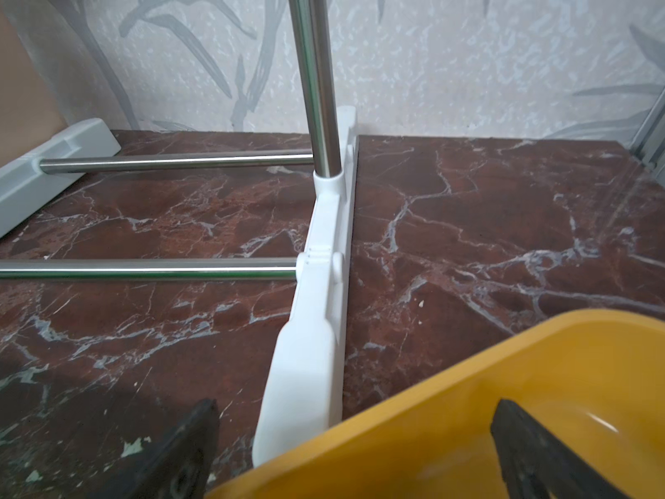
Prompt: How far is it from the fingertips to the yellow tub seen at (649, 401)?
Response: Roughly 5.5 inches.

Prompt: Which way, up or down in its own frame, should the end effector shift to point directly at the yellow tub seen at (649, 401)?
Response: Down.

